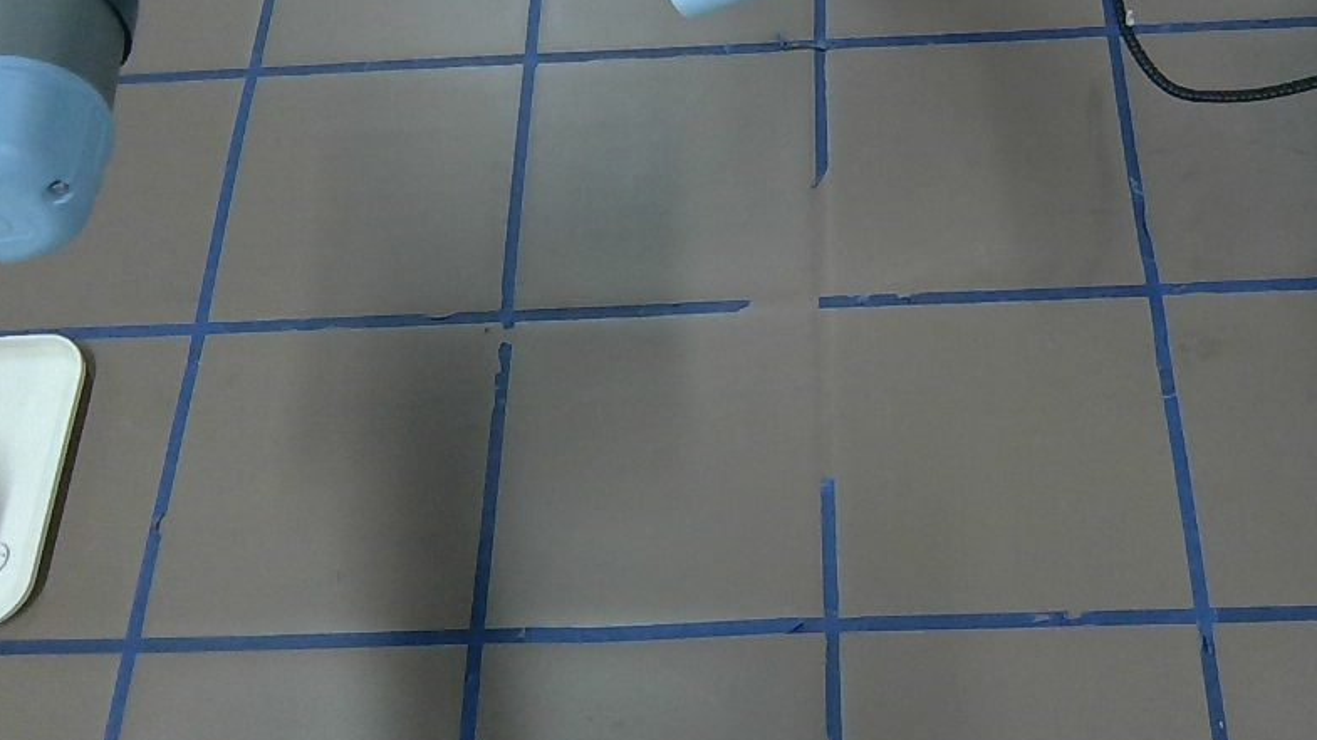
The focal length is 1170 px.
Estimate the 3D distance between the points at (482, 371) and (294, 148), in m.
0.275
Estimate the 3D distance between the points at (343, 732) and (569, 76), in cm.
53.4
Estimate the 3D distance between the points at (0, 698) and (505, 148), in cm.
52.6
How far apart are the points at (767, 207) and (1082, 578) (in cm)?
36.4
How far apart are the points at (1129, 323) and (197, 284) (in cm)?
72.1
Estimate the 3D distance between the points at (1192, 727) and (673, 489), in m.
0.377
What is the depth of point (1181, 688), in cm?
76.0
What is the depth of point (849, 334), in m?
0.873
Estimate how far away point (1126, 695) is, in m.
0.761
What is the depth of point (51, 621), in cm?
81.8
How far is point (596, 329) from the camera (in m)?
0.889
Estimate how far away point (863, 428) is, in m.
0.841
